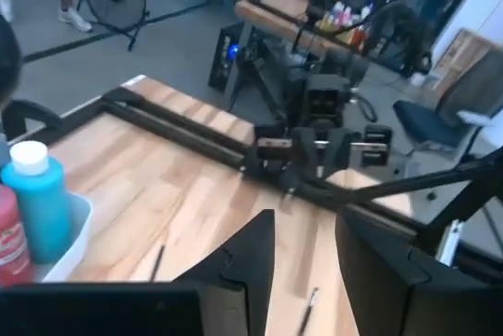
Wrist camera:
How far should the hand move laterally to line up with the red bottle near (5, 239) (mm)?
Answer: left: 269 millimetres
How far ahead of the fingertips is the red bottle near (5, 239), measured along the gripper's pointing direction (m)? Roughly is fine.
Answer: 0.14 metres
